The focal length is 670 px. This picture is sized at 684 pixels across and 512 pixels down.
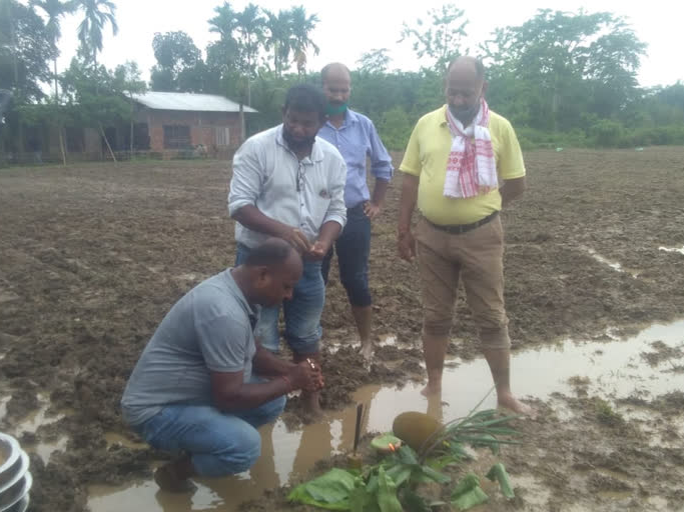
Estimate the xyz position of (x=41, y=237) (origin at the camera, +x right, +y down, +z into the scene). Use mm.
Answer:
(-3607, -222, 7954)

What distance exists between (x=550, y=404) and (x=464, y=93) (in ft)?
5.55

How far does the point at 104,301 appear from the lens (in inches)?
208

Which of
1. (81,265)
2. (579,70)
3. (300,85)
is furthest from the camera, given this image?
(579,70)

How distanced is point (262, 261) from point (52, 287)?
150 inches

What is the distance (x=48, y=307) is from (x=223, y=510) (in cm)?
308

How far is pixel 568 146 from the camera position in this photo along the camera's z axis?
34.2 metres

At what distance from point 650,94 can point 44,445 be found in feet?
171

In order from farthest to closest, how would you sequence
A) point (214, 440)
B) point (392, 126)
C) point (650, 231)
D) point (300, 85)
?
point (392, 126) > point (650, 231) > point (300, 85) > point (214, 440)

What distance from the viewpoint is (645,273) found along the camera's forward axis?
631 cm

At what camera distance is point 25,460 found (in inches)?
86.4

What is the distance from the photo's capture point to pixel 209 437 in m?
2.49

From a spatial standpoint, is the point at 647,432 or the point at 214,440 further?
the point at 647,432

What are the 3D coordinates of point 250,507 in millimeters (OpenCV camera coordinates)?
(-350, 967, 2559)

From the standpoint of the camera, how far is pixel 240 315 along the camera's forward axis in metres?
2.45

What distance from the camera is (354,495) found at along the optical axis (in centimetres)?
238

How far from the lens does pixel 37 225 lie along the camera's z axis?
8860mm

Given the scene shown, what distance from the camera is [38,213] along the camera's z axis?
10.0 metres

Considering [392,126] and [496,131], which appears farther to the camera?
[392,126]

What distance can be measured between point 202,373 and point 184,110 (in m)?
29.3

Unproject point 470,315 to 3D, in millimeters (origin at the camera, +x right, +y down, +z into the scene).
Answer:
(973, 452, 5088)

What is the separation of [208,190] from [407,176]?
11.0 meters

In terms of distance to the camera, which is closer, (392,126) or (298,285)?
(298,285)
